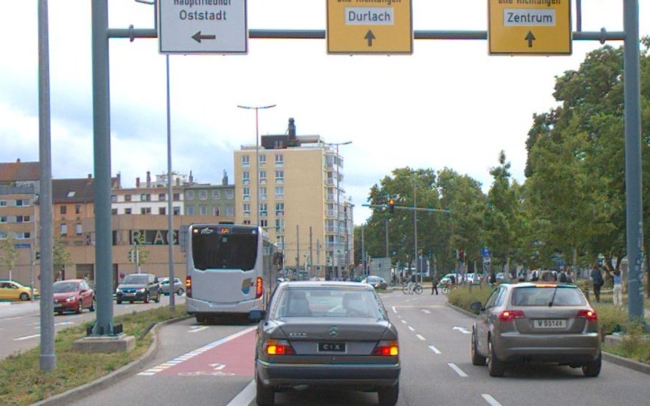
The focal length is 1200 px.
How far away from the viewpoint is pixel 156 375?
18.5m

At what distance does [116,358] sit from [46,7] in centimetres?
588

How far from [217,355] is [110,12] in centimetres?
672

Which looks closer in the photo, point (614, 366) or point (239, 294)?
point (614, 366)

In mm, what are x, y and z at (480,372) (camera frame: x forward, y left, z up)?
(19041, -2491, -2599)

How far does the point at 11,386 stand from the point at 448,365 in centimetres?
799

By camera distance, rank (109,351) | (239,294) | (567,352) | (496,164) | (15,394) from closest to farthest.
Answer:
(15,394) → (567,352) → (109,351) → (239,294) → (496,164)

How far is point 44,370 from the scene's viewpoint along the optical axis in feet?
60.0

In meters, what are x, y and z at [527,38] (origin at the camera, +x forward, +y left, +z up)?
(24.25, -4.11, 3.16)

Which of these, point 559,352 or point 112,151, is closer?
point 559,352

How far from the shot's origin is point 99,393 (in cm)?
1560

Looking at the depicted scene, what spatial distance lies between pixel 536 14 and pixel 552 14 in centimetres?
32

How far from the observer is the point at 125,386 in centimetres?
1673

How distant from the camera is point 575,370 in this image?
19397 mm

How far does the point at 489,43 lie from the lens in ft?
79.6

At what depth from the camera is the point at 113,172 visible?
78.2 feet

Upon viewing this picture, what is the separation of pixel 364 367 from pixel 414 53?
38.5ft

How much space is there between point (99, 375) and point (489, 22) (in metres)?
11.3

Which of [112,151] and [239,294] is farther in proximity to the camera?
[239,294]

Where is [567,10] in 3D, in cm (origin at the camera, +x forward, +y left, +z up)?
(2431, -493, 373)

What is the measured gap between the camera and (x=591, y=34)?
24.4 meters

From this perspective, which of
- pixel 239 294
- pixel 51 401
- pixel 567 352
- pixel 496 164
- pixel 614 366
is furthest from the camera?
pixel 496 164

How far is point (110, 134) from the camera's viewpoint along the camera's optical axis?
23839mm
